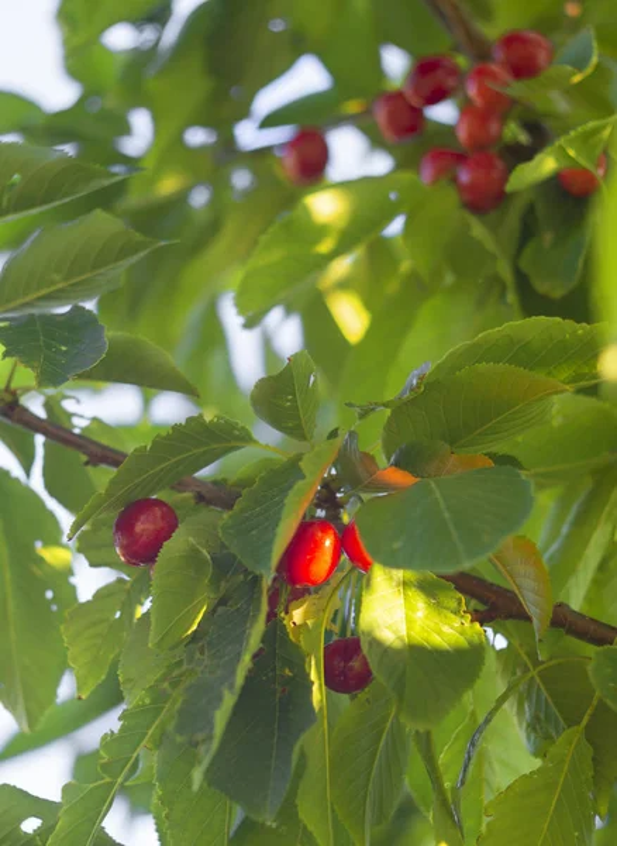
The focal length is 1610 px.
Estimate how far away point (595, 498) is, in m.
0.617
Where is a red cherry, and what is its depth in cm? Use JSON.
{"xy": [144, 530], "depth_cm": 50.7}
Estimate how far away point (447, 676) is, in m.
0.452
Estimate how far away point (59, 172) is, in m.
0.543
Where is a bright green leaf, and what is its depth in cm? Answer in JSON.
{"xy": [445, 519], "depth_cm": 42.3}
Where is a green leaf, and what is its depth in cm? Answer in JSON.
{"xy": [265, 728], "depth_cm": 45.5}
